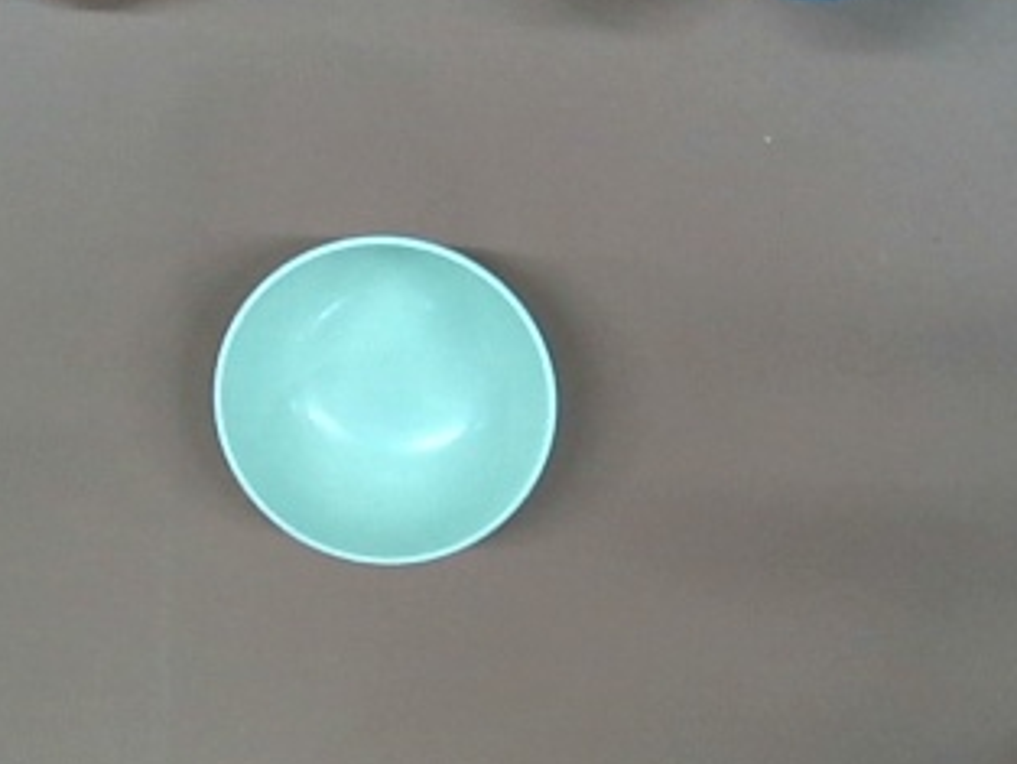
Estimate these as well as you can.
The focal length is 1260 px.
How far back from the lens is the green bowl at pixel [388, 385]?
54.1 cm
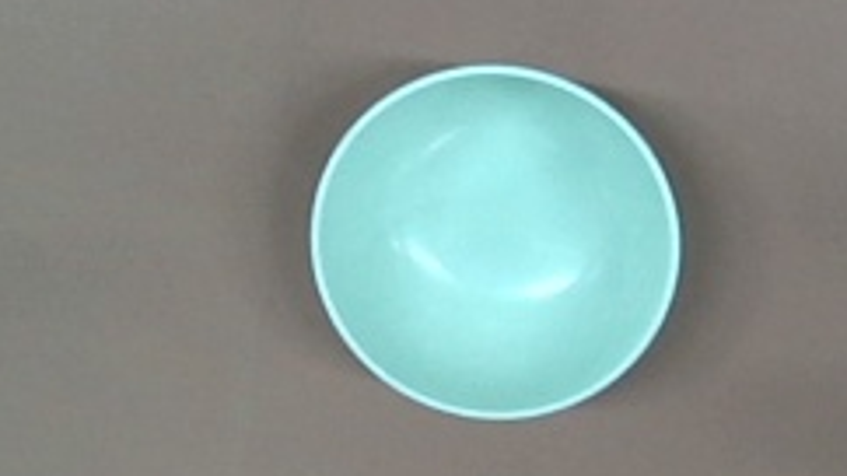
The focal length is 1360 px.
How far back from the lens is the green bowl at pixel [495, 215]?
54.0 cm
